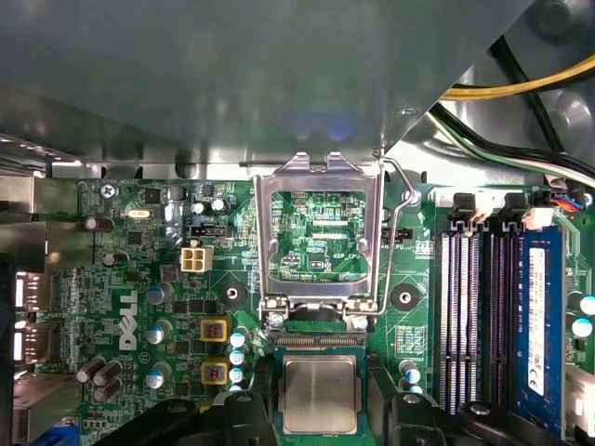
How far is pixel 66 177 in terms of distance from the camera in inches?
6.69

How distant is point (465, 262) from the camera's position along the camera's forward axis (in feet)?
0.504

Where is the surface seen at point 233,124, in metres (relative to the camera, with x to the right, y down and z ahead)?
(-0.019, -0.030, 0.107)

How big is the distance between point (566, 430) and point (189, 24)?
0.186 m

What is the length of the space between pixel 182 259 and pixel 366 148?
86 mm

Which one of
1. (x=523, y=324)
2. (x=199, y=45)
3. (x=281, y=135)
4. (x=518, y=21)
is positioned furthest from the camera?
(x=518, y=21)

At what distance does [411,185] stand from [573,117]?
84 mm

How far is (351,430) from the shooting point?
15.1 cm

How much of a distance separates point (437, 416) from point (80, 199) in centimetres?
16.4

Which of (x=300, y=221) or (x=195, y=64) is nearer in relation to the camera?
(x=195, y=64)

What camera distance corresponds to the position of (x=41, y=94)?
85 mm

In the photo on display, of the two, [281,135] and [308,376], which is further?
[308,376]

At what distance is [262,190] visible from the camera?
0.140 metres

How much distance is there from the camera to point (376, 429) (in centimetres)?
12.2

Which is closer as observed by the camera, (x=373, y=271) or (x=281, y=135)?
(x=281, y=135)

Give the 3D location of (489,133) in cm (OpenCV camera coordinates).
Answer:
(8.8, -4.3, 16.7)

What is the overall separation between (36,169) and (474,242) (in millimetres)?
195

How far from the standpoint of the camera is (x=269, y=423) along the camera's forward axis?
0.315 feet

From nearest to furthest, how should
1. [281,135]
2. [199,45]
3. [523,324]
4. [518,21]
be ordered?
1. [199,45]
2. [281,135]
3. [523,324]
4. [518,21]

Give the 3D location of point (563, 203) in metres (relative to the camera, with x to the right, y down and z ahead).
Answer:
(0.106, -0.009, 0.145)

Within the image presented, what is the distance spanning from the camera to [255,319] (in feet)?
0.528

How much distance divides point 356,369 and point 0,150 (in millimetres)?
163

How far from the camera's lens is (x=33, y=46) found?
0.206 feet
